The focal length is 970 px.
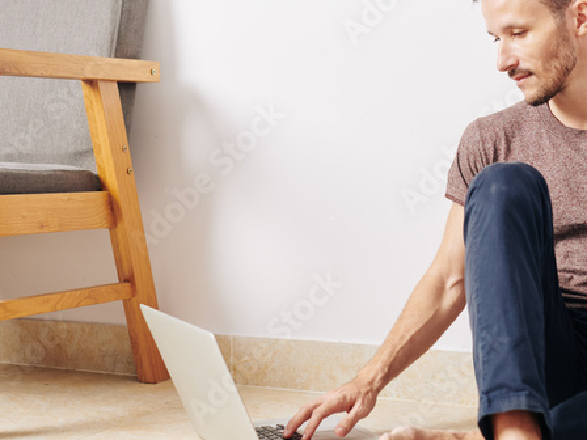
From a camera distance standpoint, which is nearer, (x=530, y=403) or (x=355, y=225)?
(x=530, y=403)

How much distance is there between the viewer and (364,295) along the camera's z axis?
1925 mm

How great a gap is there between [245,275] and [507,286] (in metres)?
0.96

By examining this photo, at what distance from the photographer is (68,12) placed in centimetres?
204

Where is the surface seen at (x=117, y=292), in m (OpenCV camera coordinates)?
(-0.35, 0.14, 1.97)

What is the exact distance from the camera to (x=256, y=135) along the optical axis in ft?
6.60

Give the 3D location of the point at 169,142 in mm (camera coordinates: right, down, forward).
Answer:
(-266, -169, 2099)

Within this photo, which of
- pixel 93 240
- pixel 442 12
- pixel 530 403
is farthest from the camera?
pixel 93 240

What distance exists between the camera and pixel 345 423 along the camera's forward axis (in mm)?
1452

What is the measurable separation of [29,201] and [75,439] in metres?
0.43

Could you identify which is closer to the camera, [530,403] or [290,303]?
[530,403]

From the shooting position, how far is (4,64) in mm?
1633

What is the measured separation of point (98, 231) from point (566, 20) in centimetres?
115

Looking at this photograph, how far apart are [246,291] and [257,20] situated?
0.56 m

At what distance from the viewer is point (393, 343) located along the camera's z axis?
1490mm

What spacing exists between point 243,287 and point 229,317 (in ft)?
0.24

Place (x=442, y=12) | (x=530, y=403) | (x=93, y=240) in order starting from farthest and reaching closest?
(x=93, y=240)
(x=442, y=12)
(x=530, y=403)

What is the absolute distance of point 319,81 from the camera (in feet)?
6.38

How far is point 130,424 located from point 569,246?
80 cm

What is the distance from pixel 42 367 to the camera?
88.2 inches

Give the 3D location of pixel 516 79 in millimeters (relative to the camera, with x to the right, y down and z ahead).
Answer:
(347, -219, 1490)

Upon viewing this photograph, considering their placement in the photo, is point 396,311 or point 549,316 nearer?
point 549,316

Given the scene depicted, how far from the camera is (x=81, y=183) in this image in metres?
1.91
